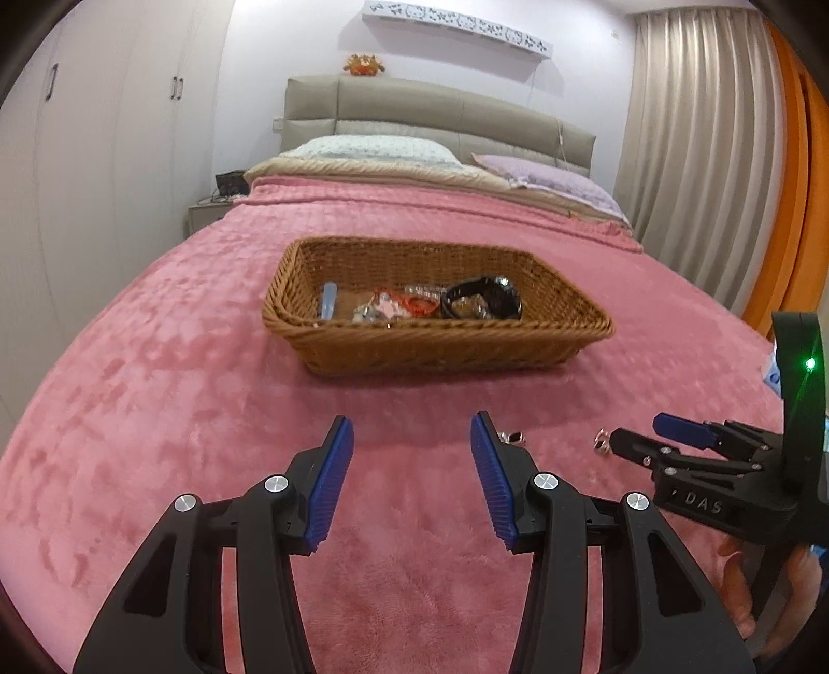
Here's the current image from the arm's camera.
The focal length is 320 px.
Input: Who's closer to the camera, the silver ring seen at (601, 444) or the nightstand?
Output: The silver ring sits closer.
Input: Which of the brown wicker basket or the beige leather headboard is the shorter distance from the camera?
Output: The brown wicker basket is nearer the lens.
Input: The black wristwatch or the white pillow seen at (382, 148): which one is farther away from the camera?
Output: The white pillow is more distant.
